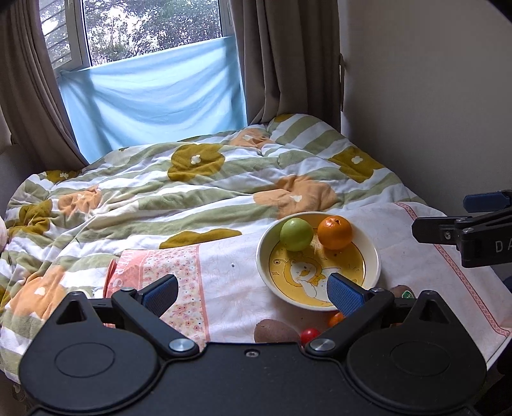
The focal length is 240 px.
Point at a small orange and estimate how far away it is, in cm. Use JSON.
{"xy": [335, 230], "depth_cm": 37.5}
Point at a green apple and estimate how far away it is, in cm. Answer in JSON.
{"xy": [296, 234], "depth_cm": 38.1}
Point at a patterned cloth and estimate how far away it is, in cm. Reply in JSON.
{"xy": [228, 184], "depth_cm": 89.4}
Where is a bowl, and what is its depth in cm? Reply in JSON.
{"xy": [296, 276], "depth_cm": 36.9}
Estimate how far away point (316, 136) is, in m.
1.103
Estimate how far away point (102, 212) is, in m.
0.828
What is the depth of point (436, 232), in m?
0.129
